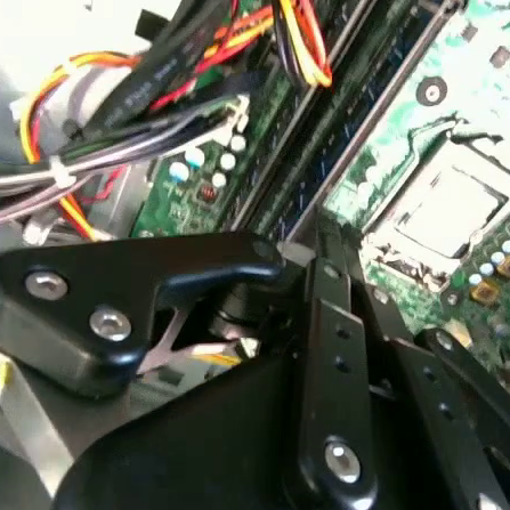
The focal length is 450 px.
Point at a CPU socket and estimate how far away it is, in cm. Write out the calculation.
Pixel: (459, 194)
Opposite edges: (391, 265), (491, 158)
Span in the image = sqrt((491 - 391)**2 + (265 - 158)**2) = 146 px
True span ~ 6.4 cm
Depth = focal length * true span / span in the image = 450 * 6.4 / 146 = 19.7 cm
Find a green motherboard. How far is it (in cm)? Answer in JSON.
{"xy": [499, 102], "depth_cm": 17.3}
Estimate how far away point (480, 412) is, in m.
0.102
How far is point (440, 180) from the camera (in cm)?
18.8
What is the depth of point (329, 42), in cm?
14.2
